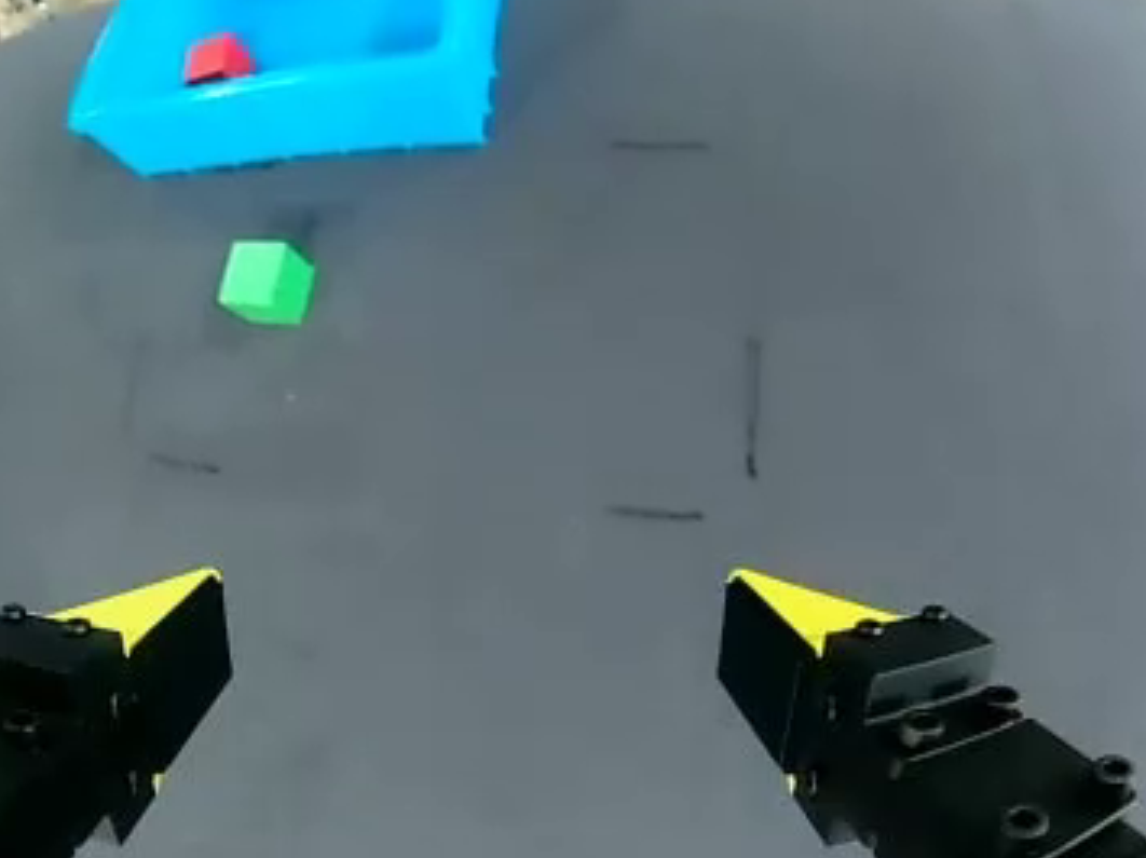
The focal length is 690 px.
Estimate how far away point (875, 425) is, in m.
0.242
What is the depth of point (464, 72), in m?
0.275
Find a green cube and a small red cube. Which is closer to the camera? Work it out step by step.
Green cube: at (263, 286), depth ~ 29.3 cm
Small red cube: at (221, 59), depth ~ 33.9 cm
Compare the depths: 29.3 < 33.9
Closer to the camera: green cube
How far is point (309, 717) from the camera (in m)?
0.261
